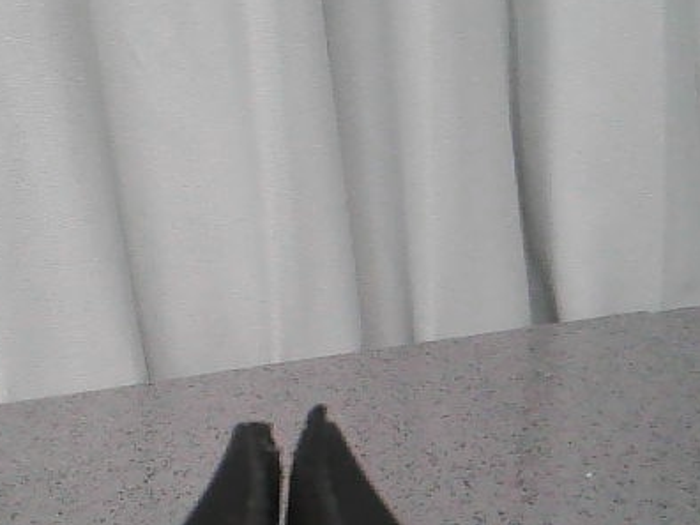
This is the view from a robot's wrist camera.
i need the depth for pixel (66, 407) Answer: 22.5 in.
i need the depth for pixel (108, 2) Answer: 21.9 in.
i need the depth for pixel (660, 73) Answer: 24.3 in.
i need the depth for pixel (547, 338) Answer: 25.5 in.
i need the depth for pixel (138, 22) Answer: 22.2 in.
